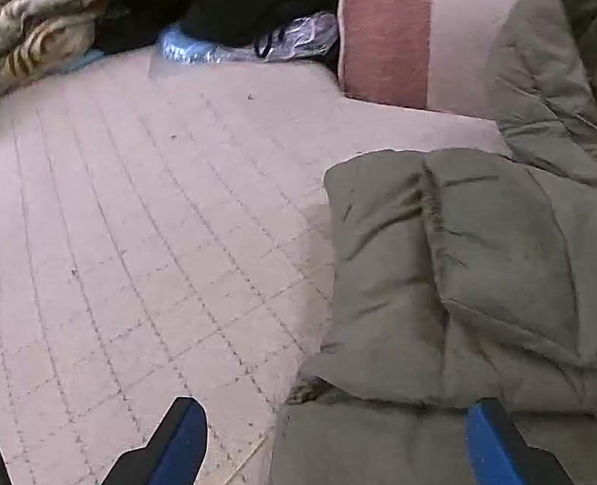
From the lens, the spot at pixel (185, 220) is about 35.2 centimeters away.
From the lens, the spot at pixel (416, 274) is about 22.5 centimeters away.
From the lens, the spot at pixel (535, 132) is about 35.3 centimeters away.
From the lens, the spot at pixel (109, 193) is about 38.2 centimeters away.
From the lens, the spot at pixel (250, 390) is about 24.5 centimeters away.
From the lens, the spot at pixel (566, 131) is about 34.3 centimeters away.
